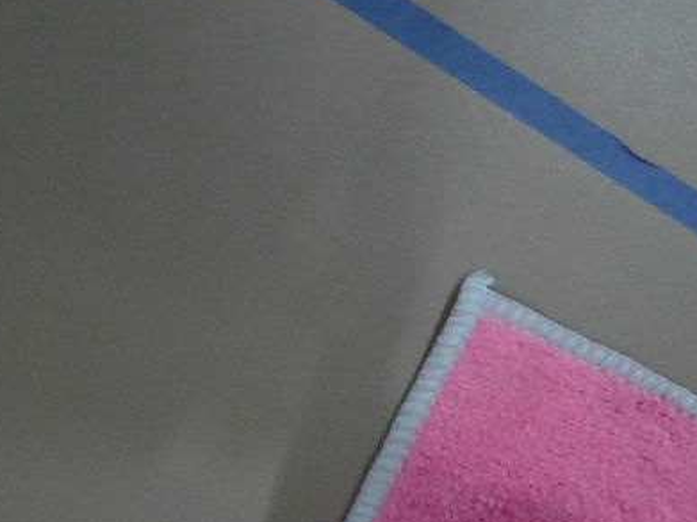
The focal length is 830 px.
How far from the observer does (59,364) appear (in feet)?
0.601

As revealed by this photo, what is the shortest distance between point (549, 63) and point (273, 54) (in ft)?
0.228

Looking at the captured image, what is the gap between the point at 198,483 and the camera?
0.191 meters

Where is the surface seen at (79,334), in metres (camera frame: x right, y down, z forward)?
(-0.057, 0.016, 0.184)

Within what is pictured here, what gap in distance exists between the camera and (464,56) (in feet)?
0.655

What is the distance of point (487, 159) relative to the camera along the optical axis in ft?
0.663

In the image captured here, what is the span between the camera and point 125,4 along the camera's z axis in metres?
0.183

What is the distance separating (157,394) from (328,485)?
45 mm

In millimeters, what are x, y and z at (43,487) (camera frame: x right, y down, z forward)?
(-64, 48, 184)

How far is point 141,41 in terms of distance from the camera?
0.184 metres

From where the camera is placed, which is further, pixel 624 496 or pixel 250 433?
pixel 624 496

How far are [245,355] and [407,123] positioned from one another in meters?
0.066

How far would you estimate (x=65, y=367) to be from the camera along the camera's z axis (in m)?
0.183

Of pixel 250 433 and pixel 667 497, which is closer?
pixel 250 433

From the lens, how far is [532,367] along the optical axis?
205 mm

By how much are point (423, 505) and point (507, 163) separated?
0.086 m

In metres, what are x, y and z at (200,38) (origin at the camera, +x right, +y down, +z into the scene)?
(-0.033, -0.049, 0.186)

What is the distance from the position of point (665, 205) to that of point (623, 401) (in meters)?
0.053

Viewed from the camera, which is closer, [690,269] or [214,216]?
[214,216]

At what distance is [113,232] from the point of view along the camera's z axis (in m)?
0.184

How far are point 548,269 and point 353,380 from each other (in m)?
0.057
